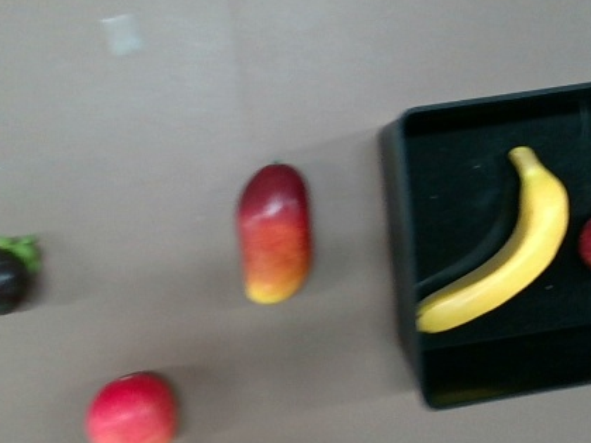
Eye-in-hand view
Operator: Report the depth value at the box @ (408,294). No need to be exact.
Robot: approx. 43 cm
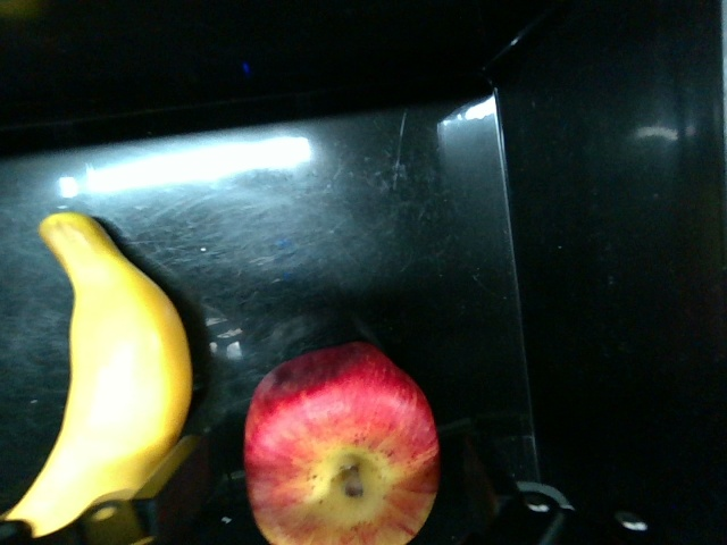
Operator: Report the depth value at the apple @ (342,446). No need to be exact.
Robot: approx. 13 cm
